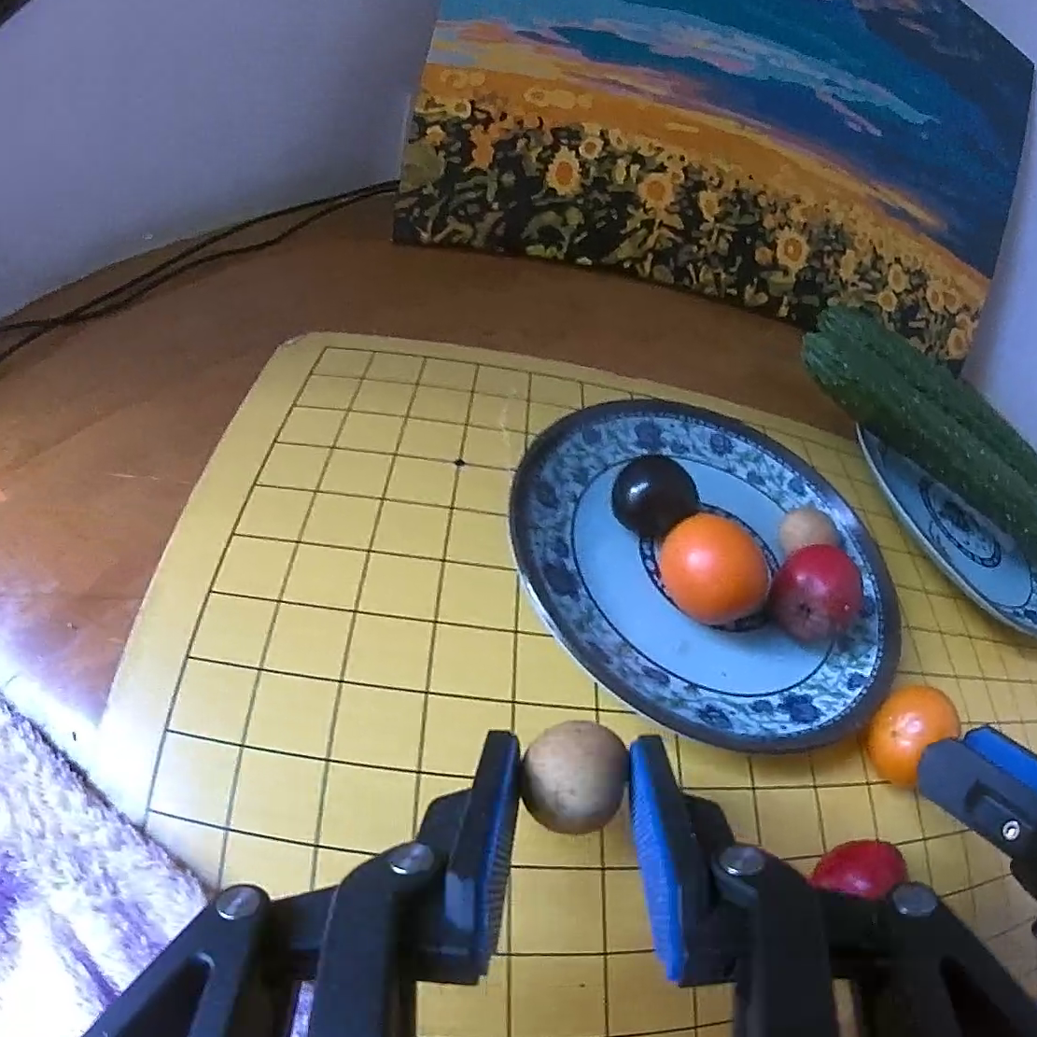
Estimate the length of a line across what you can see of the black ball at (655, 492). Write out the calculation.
Actual size ≈ 2.8 cm
Endpoints: (618, 521), (684, 470)
Apparent size = √((684 - 618)² + (521 - 470)²) = 83 px
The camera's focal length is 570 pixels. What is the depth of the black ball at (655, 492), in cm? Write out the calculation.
Distance = focal length · actual size / apparent size = 570 · 2.8 / 83 = 19.2 cm
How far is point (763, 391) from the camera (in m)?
0.295
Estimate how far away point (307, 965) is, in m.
0.064
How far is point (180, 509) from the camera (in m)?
0.162
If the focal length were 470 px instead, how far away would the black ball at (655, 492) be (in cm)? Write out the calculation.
Distance = focal length · actual size / apparent size = 470 · 2.8 / 83 = 15.9 cm
